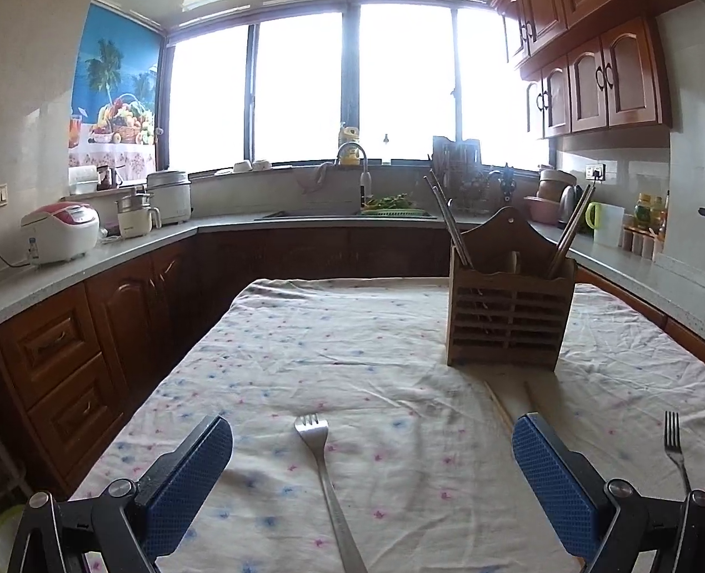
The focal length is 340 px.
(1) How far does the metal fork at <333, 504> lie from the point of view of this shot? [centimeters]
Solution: It's 20.4 centimeters away.
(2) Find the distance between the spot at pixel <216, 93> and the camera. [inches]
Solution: Looks like 77.5 inches.
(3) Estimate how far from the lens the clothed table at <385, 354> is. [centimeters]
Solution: Its depth is about 41.8 centimeters.
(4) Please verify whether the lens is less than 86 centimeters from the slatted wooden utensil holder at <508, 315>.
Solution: Yes
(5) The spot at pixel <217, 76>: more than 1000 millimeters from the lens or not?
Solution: Yes
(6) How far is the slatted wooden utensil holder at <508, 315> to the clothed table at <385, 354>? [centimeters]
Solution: It's about 15.6 centimeters.
